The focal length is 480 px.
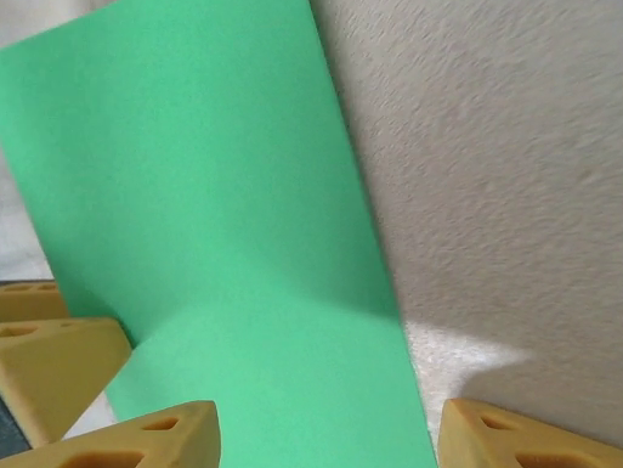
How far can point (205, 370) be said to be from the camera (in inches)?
5.67

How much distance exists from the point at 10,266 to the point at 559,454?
1.554 ft

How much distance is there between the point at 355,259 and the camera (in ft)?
0.318

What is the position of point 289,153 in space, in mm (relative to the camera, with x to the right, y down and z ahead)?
(-4, -16, 98)

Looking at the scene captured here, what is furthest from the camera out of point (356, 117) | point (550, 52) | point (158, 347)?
point (158, 347)

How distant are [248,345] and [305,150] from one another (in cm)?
5.9

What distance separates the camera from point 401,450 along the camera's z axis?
106mm

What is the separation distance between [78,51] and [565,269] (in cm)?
12.4

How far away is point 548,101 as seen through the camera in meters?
0.063

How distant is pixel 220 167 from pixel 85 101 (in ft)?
0.160

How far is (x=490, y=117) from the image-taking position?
0.227 feet

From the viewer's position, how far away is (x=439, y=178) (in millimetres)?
79

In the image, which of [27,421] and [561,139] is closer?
[561,139]

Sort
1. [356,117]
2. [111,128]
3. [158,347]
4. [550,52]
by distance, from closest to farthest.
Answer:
[550,52] → [356,117] → [111,128] → [158,347]

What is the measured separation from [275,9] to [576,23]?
53 mm

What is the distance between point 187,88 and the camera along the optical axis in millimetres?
109

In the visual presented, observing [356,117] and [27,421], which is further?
[27,421]

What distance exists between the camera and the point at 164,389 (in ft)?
0.531

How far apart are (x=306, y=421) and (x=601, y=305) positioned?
84 millimetres

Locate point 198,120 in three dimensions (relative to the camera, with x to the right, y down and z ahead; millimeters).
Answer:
(-26, -26, 110)

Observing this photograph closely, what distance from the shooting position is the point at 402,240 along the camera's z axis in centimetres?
8.8

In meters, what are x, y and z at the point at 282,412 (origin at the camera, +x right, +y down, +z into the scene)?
(-0.008, 0.049, 0.131)
